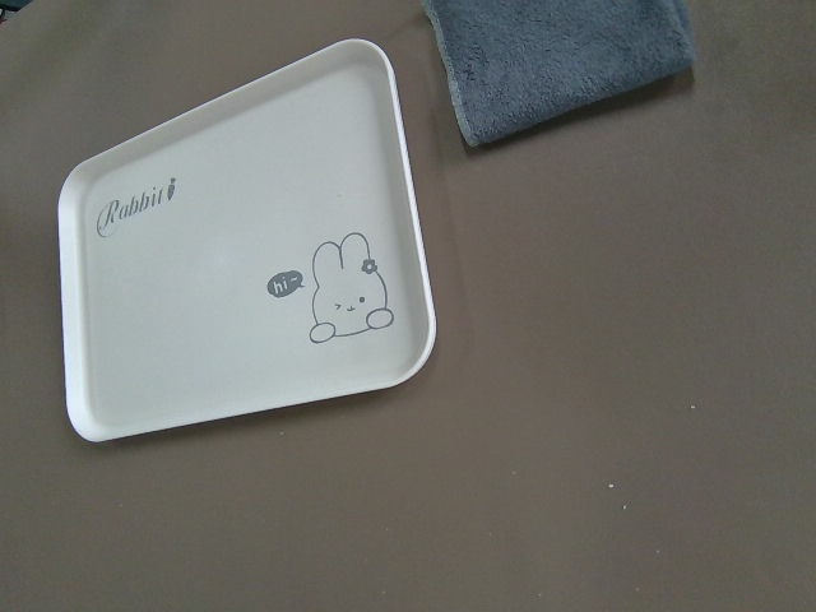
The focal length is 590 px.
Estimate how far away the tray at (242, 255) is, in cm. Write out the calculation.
Actual span ≈ 22.4 cm
Edges: (205, 104), (261, 409)
Span in the image = √((261 − 205)² + (409 − 104)²) = 310 px
Depth = focal length × actual span / span in the image = 590 × 22.4 / 310 = 42.6 cm
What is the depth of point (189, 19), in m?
0.458
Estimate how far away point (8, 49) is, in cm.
56.1
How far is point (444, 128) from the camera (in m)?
0.353
